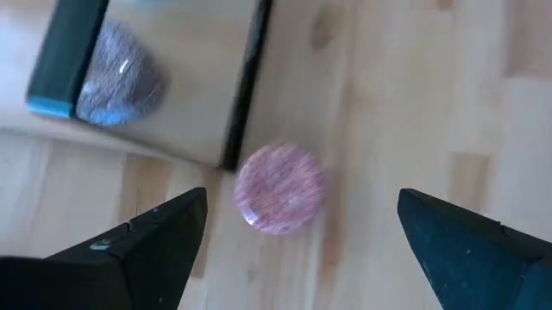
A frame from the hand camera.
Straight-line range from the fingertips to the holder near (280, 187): 8.7 cm.
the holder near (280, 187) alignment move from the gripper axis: Left 0.9 cm and down 3.1 cm.
